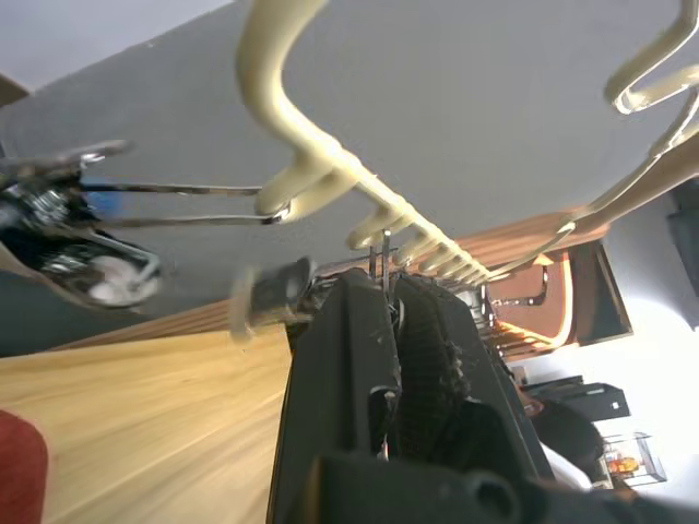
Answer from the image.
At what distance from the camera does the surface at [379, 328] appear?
6.9 centimetres
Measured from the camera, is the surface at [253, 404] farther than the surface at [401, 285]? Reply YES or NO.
YES
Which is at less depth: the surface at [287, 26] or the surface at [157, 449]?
the surface at [287, 26]
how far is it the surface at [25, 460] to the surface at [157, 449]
11.0 centimetres
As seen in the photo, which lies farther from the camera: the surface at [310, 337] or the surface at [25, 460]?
the surface at [25, 460]
